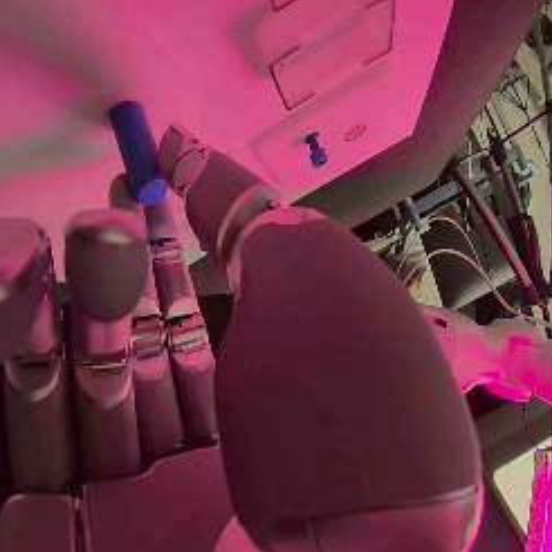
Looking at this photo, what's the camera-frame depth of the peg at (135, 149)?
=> The peg at (135, 149) sits 11cm from the camera.
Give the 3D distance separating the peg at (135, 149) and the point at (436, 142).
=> The distance from the peg at (135, 149) to the point at (436, 142) is 45cm.
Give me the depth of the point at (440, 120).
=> The distance between the lens and the point at (440, 120) is 34cm.
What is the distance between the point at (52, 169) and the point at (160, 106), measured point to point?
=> The point at (52, 169) and the point at (160, 106) are 7cm apart.
